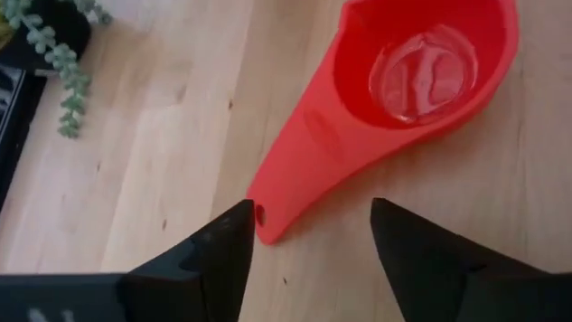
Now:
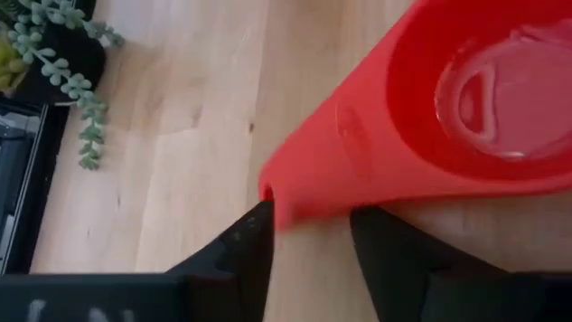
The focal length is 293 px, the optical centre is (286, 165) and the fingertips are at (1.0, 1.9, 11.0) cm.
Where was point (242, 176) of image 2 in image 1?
[219, 147]
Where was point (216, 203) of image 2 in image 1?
[193, 170]
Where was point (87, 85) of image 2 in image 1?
[72, 56]
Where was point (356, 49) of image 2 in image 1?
[321, 50]
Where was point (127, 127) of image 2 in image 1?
[110, 100]
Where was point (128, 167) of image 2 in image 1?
[109, 139]
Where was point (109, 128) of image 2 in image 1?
[91, 101]
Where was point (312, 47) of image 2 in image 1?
[287, 44]
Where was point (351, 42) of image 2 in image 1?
[318, 45]
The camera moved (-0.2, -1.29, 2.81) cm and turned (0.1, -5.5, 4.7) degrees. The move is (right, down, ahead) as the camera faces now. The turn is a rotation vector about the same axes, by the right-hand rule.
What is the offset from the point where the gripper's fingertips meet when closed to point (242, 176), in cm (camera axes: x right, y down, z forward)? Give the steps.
Match in image 1: (219, 147)
Lens distortion: small
With the camera's turn undone = (219, 147) rotated by (-0.1, 5.5, -4.7) degrees = (247, 152)
Disparity in y = 152 − 176 = -24 px
Pixels from centre = 152 − 165 = -13 px
Depth = (focal length × move down − pixels from centre × move ahead) / disparity = (293 × (-1.29) − (-13) × 2.81) / (-24) = (-377.97 − (-36.53)) / (-24) = -341.44 / (-24) = 14.2 cm
Right of the camera = (x − centre x) × depth / focal length = (242 − 286) × 14.2 / 293 = -2.1 cm
Down from the camera = (y − centre y) × depth / focal length = (176 − 165) × 14.2 / 293 = 0.5 cm
From the fingertips = (right, down, depth) − fingertips = (-2.1, 0.5, 14.2) − (1.0, 1.9, 11.0) = (-3.1, -1.4, 3.2) cm
Between the fingers? no
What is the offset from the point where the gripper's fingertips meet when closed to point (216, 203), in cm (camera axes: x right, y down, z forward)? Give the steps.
Match in image 1: (193, 170)
Lens distortion: small
With the camera's turn undone = (193, 170) rotated by (-0.1, 5.5, -4.7) degrees = (224, 177)
Disparity in y = 177 − 203 = -26 px
Pixels from centre = 177 − 165 = 12 px
Depth = (focal length × move down − pixels from centre × move ahead) / disparity = (293 × (-1.29) − 12 × 2.81) / (-26) = (-377.97 − 33.72) / (-26) = -411.69 / (-26) = 15.8 cm
Right of the camera = (x − centre x) × depth / focal length = (216 − 286) × 15.8 / 293 = -3.8 cm
Down from the camera = (y − centre y) × depth / focal length = (203 − 165) × 15.8 / 293 = 2.0 cm
From the fingertips = (right, down, depth) − fingertips = (-3.8, 2.0, 15.8) − (1.0, 1.9, 11.0) = (-4.8, 0.1, 4.8) cm
Between the fingers? no
